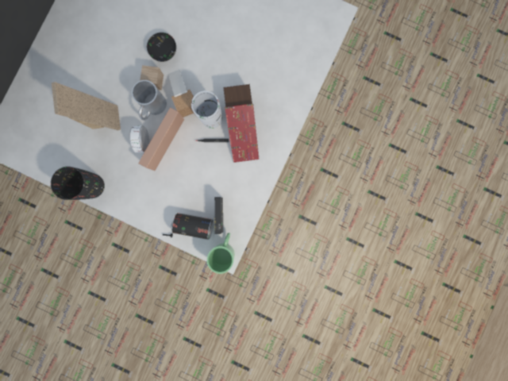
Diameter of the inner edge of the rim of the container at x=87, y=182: 9.4 centimeters
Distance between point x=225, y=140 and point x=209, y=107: 12.1 centimeters
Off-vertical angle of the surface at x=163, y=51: 90°
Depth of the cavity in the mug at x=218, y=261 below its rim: 9.4 centimeters
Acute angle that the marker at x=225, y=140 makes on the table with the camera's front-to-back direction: 88°
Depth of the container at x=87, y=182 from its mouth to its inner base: 12.9 centimeters
